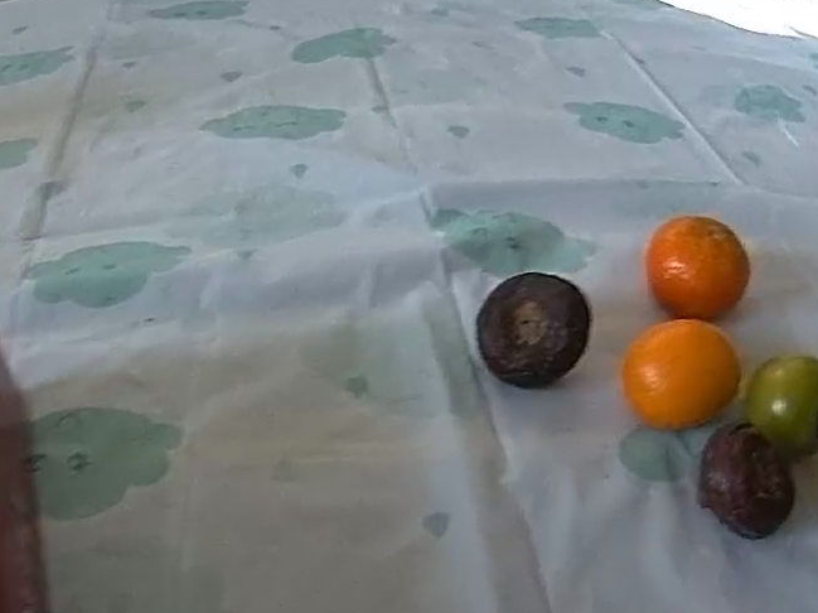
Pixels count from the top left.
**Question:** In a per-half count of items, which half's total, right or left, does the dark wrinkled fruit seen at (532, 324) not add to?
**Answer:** left

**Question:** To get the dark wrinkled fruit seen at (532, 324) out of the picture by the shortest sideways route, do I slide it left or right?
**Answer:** right

